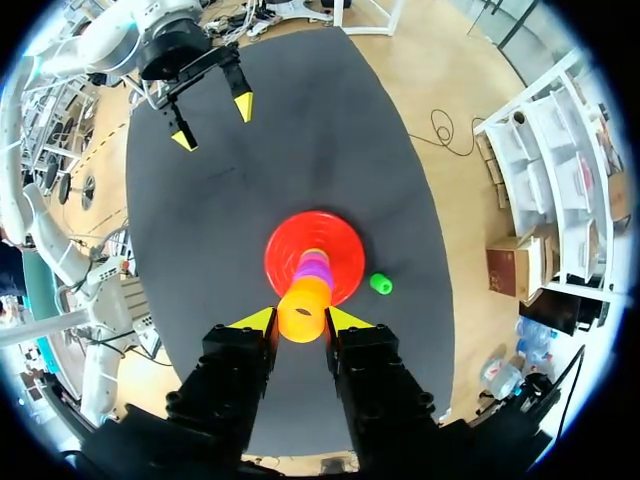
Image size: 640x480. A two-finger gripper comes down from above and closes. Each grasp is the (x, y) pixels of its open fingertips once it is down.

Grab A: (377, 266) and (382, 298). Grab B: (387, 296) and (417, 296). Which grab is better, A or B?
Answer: A

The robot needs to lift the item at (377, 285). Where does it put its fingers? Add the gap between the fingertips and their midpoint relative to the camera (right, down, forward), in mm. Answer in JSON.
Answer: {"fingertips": [[369, 292], [388, 271]], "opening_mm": 48, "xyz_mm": [121, 84, 344]}

